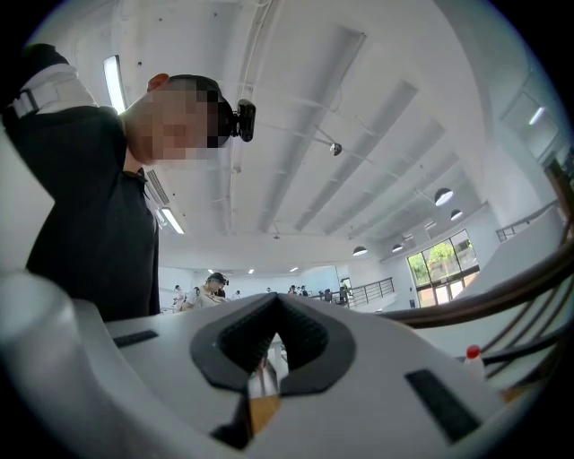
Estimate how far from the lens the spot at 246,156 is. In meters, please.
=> 2.401 m
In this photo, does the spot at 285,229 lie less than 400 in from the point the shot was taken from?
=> yes
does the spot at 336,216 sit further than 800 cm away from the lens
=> no
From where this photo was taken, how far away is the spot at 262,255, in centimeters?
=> 464.9 cm
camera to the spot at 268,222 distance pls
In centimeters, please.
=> 439.7 cm
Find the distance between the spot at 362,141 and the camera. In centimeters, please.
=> 238.2 cm
